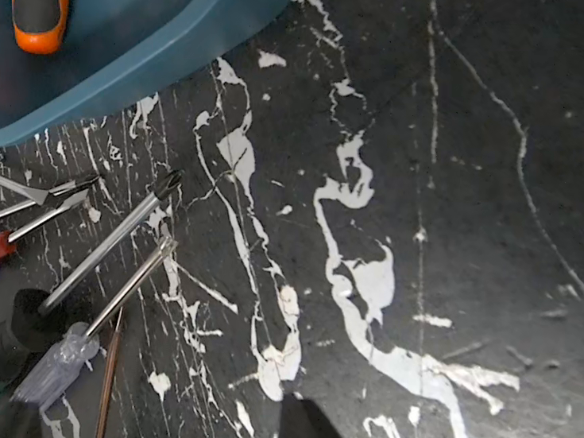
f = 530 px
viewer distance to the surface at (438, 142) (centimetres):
18
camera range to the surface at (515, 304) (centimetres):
18
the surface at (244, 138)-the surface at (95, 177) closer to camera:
surface at (244, 138)
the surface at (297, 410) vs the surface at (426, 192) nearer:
surface at (297, 410)
